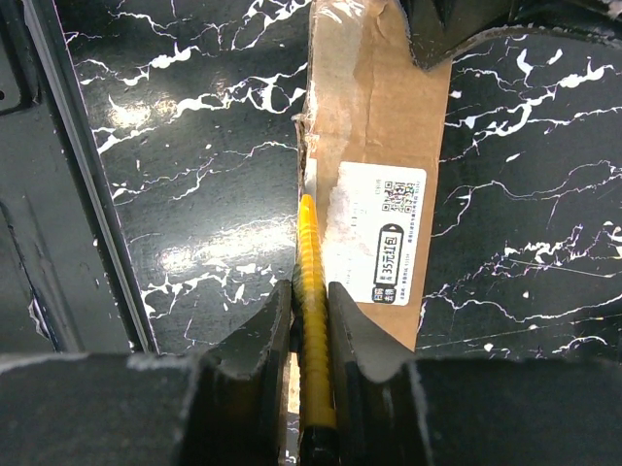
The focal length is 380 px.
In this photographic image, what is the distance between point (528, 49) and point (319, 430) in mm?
277

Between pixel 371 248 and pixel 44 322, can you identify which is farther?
pixel 44 322

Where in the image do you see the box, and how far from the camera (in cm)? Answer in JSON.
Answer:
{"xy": [374, 127], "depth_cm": 19.5}

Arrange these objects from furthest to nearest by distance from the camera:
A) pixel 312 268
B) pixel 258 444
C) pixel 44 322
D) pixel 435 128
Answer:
pixel 44 322 > pixel 435 128 > pixel 312 268 > pixel 258 444

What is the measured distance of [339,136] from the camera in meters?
0.196

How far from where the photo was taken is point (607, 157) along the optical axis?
0.862ft

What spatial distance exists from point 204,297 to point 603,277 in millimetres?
300

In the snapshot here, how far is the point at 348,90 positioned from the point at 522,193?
15.8 cm

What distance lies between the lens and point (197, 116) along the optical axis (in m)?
0.269

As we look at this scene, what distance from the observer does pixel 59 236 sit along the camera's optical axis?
11.37 inches

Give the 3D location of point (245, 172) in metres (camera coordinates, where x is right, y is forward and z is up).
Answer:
(-0.050, 0.275, 0.047)

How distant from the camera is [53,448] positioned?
0.029 metres

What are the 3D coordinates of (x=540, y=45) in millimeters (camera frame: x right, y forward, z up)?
(151, 251, 128)

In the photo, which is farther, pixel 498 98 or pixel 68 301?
pixel 68 301

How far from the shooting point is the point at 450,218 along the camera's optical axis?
27.5 centimetres

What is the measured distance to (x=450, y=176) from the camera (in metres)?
0.269

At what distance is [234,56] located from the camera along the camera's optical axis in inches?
10.25

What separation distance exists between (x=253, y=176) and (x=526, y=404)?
258 mm

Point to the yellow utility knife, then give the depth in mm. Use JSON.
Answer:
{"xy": [313, 321], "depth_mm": 115}
